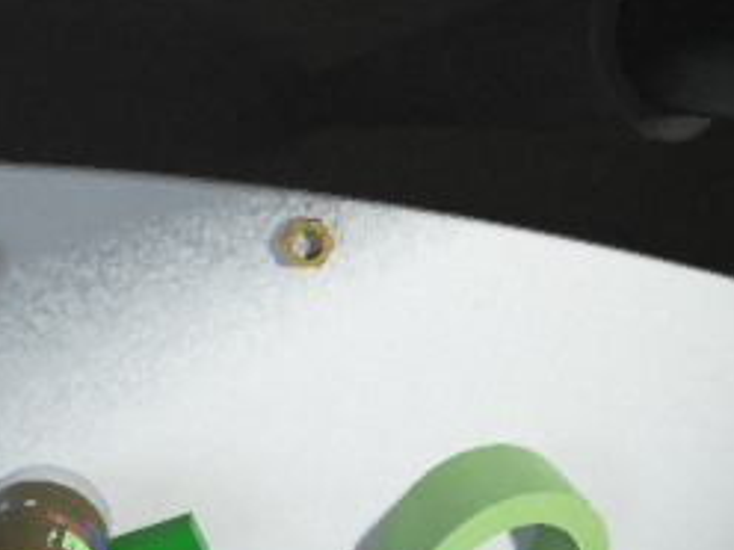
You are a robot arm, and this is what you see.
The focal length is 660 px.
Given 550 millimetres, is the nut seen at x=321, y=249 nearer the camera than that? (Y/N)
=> Y
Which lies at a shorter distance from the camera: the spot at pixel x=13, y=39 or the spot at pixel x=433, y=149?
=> the spot at pixel x=13, y=39
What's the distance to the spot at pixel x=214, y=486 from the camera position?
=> 290 millimetres
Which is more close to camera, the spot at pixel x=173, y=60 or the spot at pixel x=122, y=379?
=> the spot at pixel x=122, y=379
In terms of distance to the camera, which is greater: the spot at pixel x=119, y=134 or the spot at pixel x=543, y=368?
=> the spot at pixel x=119, y=134
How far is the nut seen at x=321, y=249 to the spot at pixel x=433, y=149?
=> 1015 millimetres
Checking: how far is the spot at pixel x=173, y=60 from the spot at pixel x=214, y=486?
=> 970 millimetres
